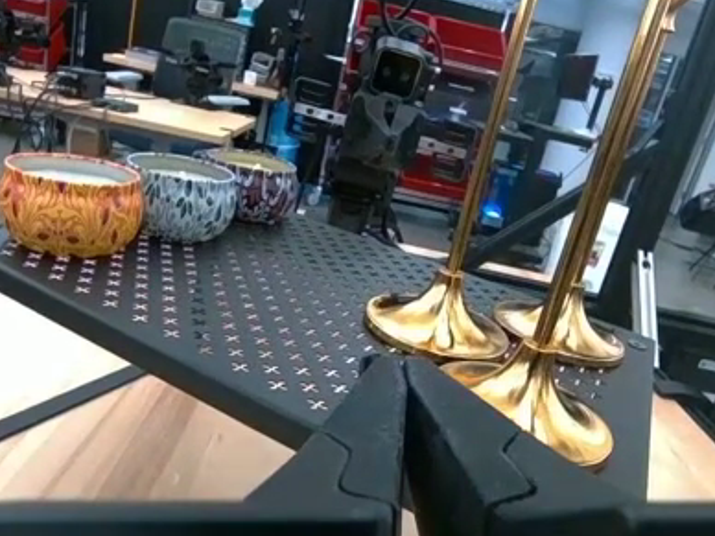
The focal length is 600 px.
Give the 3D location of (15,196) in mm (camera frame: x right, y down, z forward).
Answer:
(-145, -30, 250)

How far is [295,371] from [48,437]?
0.224m

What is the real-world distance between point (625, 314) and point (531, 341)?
0.653 metres

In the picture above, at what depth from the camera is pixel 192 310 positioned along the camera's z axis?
243 millimetres

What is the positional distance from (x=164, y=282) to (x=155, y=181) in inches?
2.51

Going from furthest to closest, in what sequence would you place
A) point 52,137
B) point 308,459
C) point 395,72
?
point 52,137 > point 395,72 > point 308,459

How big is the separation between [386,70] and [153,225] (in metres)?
0.360

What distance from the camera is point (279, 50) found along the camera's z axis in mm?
4457

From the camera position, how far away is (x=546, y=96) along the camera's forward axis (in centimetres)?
375.4

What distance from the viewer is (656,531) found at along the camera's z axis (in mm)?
34

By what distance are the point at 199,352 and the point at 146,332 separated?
0.92 inches

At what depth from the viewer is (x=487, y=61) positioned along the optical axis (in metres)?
4.385

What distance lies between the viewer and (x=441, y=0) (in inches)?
178.34

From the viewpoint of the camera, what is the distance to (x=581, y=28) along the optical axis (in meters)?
3.793

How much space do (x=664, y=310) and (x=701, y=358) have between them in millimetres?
78

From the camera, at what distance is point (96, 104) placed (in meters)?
2.087

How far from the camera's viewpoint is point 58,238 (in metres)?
0.256

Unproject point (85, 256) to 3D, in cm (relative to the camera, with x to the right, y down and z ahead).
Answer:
(-12.3, -0.5, 26.8)

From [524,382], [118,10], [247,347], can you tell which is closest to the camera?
[524,382]

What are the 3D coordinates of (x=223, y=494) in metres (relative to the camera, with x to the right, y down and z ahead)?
(-0.078, 0.132, 0.342)

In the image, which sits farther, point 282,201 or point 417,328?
point 282,201

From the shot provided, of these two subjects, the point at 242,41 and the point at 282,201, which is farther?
the point at 242,41

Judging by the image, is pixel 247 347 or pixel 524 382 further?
pixel 247 347
